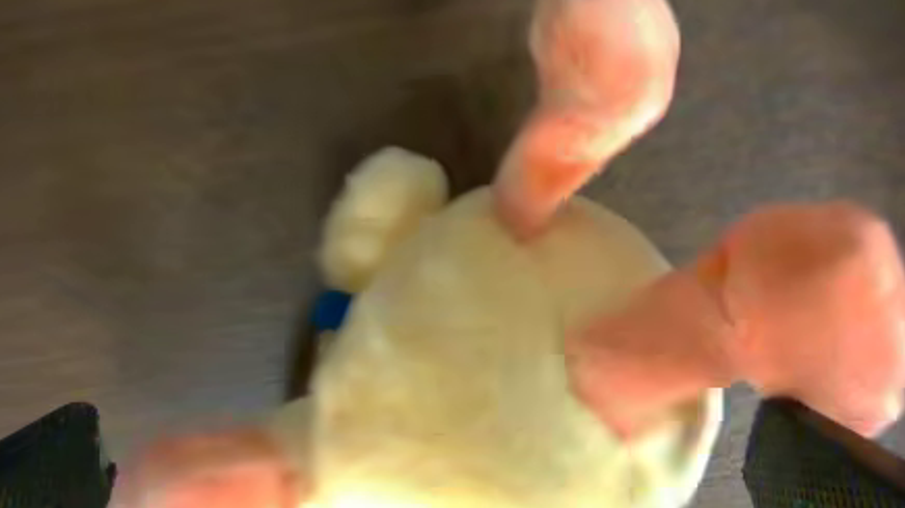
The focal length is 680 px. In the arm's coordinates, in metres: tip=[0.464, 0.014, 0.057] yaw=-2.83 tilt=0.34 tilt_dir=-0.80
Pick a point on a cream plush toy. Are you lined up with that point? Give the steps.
Cream plush toy: pixel (495, 444)
Going straight down, the gripper lands at: (439, 404)
Offset right in the image ≈ 0.009 m
Offset up in the image ≈ -0.006 m
Image right, in the arm's axes = (cos(yaw), sin(yaw)) = (cos(-2.83), sin(-2.83)) = (-0.952, -0.307)
Image up, in the arm's axes = (-sin(yaw), cos(yaw)) = (0.307, -0.952)
Move = offset right · image right + offset up · image up = 0.009 · (-0.952, -0.307) + (-0.006) · (0.307, -0.952) = (-0.010, 0.003) m
Target = tip + move = (0.464, 0.014) + (-0.010, 0.003) = (0.454, 0.017) m
Length of the move = √((-0.010)² + 0.003²) = 0.010 m
Lined up (within 0.02 m)? 0.010 < 0.02, so yes
